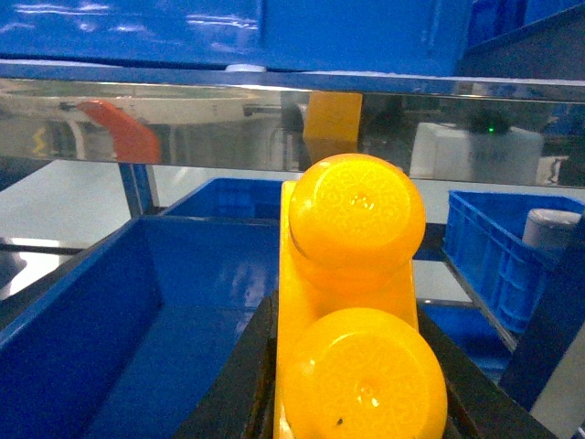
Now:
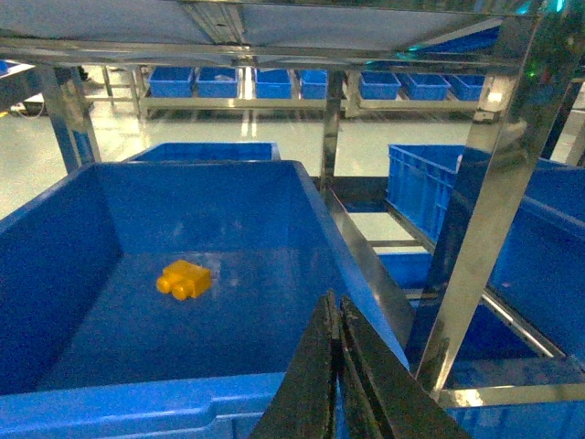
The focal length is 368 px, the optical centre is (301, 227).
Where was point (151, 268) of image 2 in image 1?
[191, 323]
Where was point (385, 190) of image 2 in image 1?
[442, 239]
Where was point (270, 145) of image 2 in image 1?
hidden
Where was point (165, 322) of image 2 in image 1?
[195, 395]
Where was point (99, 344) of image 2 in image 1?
[127, 415]
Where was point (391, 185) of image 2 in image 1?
[449, 235]
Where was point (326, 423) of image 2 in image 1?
on the gripper
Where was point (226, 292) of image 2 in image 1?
hidden
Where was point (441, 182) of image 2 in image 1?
[508, 251]
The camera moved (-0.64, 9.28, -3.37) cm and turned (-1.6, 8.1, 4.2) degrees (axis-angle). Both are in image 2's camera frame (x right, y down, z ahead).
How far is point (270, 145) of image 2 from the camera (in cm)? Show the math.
Same point in image 1: hidden, so can't triangulate
Depth by eye ≈ 103.3 cm
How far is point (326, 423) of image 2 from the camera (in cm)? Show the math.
Same point in image 1: it moves with the camera, so can't triangulate
Depth by eye ≈ 6.5 cm
